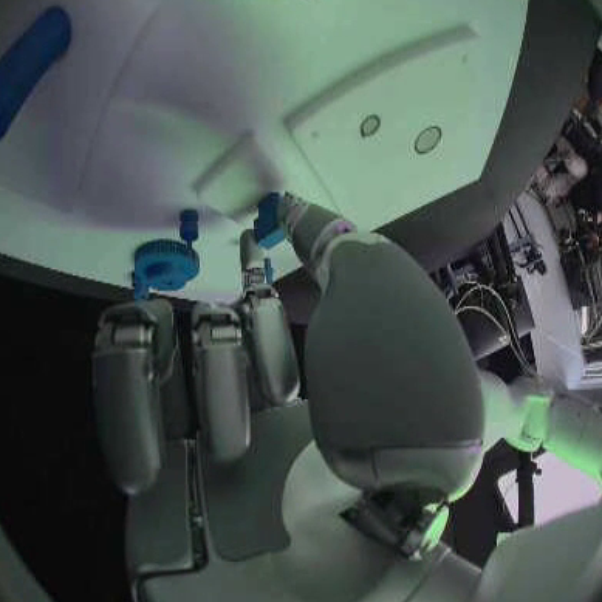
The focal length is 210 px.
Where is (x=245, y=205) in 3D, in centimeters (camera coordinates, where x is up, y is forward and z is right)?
(5.3, 13.7, -3.9)

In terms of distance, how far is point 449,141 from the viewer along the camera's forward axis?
4.55 inches

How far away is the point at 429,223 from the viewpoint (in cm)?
24.6

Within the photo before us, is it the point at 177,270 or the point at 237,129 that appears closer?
the point at 237,129

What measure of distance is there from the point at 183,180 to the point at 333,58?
99 millimetres

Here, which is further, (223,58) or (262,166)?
(262,166)

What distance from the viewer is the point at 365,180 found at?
14.1 cm

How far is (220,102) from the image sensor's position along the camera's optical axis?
0.248 feet

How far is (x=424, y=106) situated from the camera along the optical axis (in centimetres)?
8.9

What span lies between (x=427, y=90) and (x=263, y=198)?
0.12 m

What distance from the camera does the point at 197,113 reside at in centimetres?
7.6

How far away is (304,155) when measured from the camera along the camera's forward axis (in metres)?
0.11

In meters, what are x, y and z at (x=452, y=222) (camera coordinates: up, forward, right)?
(0.093, 0.260, 0.233)

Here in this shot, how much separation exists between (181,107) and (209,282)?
0.18 m

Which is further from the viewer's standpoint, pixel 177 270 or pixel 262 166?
pixel 177 270

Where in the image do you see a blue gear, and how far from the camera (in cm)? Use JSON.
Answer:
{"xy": [166, 263], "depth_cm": 15.6}

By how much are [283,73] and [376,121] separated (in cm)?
5.8

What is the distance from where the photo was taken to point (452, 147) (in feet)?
0.40
